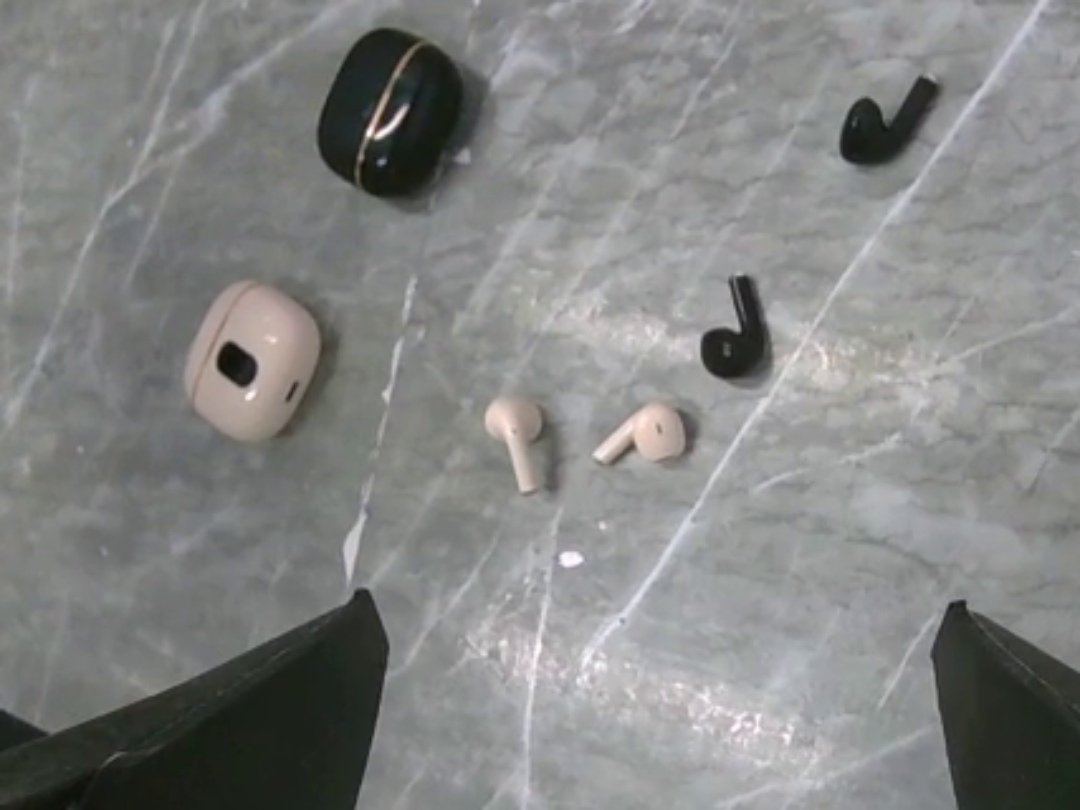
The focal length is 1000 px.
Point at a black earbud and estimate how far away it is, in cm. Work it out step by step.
Location: (871, 140)
Edge pixels: (839, 142), (930, 110)
Size in pixels = √((930 − 839)² + (142 − 110)²) = 96 px
True size ≈ 2.7 cm
Depth = focal length × true size / size in pixels = 1000 × 2.7 / 96 = 28.1 cm
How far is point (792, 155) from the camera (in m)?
0.292
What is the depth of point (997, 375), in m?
0.268
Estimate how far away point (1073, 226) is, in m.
0.261
